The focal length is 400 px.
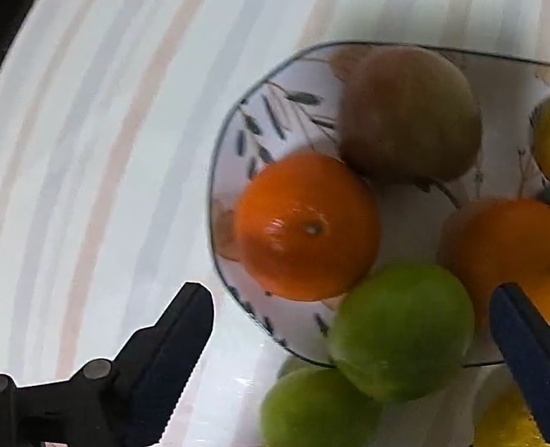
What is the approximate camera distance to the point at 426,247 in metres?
0.191

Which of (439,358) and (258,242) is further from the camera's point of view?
(258,242)

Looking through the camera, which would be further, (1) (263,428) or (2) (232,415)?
(2) (232,415)

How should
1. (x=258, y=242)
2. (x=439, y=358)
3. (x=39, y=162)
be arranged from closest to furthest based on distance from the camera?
(x=439, y=358) → (x=258, y=242) → (x=39, y=162)

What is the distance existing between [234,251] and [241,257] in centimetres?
2.1

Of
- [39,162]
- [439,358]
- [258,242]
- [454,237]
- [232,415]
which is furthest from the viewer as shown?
[39,162]

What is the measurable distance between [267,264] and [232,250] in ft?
0.106

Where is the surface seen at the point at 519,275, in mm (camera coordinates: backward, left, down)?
(-139, -97, 23)

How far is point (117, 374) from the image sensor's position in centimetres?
8.1

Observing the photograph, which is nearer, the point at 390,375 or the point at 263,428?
the point at 390,375

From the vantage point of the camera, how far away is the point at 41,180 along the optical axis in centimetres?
22.6

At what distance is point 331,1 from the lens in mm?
209

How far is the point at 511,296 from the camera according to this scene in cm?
9.6

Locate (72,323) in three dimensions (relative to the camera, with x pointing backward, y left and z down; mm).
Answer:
(-220, 127, 64)

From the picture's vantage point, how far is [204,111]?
21.5 centimetres

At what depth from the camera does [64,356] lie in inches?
8.67

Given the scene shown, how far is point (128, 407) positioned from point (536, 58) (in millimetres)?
265

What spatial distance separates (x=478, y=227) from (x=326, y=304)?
8.1 cm

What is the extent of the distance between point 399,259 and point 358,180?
5.7 centimetres

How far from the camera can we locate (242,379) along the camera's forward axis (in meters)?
0.207

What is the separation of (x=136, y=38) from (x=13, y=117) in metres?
0.108

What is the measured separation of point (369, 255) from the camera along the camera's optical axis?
15.6cm

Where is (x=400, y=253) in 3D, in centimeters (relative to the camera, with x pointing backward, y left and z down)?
(-19.2, -6.2, 1.6)
